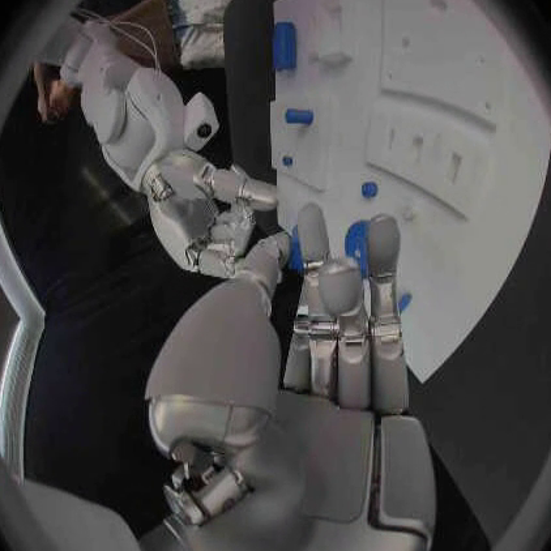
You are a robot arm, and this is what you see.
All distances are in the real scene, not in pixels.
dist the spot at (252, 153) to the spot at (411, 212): 41.9 centimeters
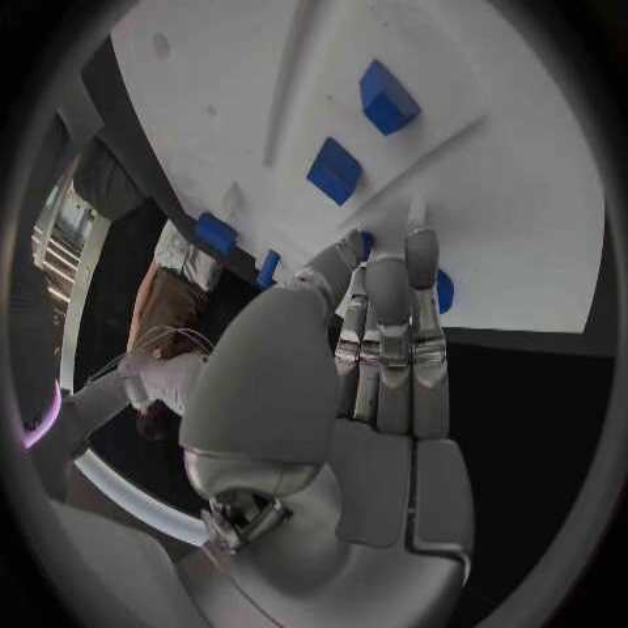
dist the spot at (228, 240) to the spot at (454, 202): 26.5 centimeters
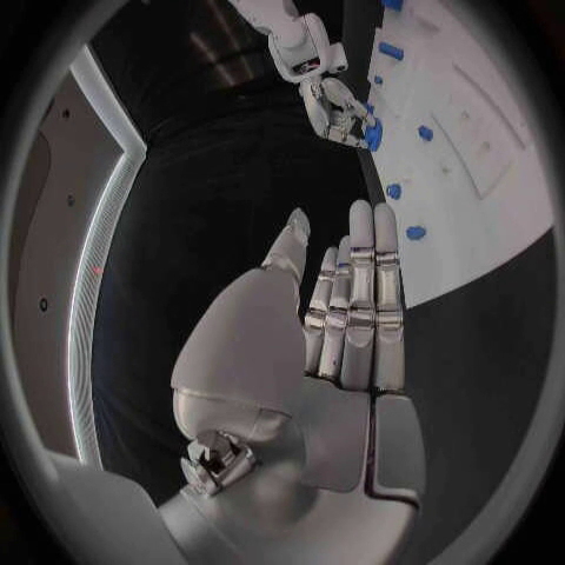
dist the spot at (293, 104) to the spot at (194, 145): 96.7 centimeters
